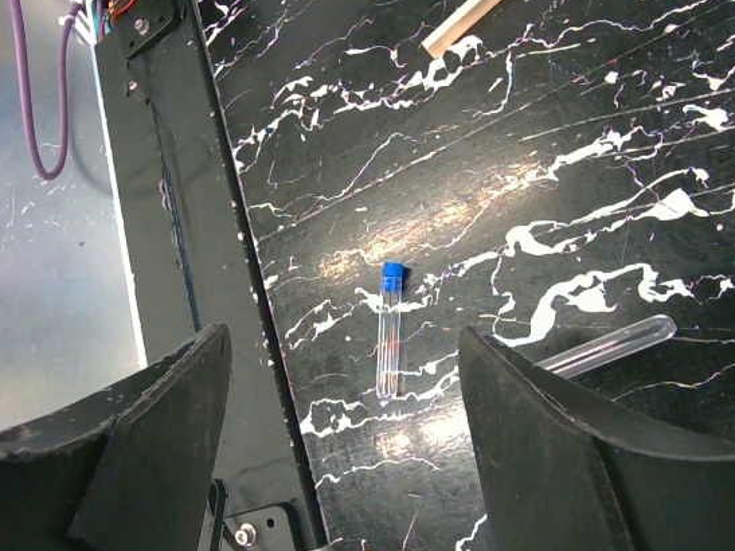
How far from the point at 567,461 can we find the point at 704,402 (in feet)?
0.738

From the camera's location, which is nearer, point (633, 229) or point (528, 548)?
point (528, 548)

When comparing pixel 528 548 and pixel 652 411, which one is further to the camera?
pixel 652 411

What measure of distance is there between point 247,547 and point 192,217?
0.816ft

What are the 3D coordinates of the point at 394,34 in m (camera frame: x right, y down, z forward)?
(0.018, -0.167, 0.362)

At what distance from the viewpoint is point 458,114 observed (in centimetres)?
33.2

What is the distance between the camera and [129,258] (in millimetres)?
450

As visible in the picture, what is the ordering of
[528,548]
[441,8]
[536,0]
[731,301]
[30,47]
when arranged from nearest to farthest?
1. [528,548]
2. [731,301]
3. [536,0]
4. [441,8]
5. [30,47]

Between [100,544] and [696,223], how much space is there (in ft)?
0.943

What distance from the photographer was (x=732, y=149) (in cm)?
26.3

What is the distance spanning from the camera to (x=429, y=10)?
1.152 ft

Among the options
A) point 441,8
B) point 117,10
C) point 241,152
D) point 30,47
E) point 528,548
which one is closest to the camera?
point 528,548

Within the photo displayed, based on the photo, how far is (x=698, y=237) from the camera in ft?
0.870

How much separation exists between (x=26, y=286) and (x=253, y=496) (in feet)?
1.115

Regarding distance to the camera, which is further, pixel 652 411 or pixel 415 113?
pixel 415 113

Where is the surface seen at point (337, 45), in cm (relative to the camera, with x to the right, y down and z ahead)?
(-2.2, -16.9, 38.3)

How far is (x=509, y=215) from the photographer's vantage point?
30.9cm

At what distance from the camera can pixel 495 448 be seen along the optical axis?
11.3 cm

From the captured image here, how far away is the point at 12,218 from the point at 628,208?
1.916ft

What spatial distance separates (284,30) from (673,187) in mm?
300

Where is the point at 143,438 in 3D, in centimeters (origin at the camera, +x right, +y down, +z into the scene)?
(-3.7, 2.7, 8.4)

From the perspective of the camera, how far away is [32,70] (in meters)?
0.569

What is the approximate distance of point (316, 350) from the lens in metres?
0.356
